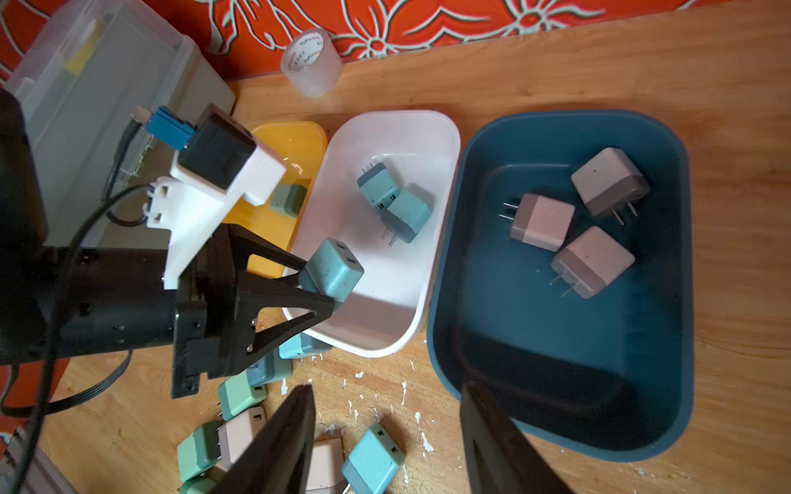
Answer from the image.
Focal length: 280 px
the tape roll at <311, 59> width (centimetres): 9.2
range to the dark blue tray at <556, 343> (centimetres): 24.9
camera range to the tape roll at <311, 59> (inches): 19.5
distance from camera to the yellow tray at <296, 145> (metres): 0.427
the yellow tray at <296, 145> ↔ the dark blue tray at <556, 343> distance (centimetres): 40.9
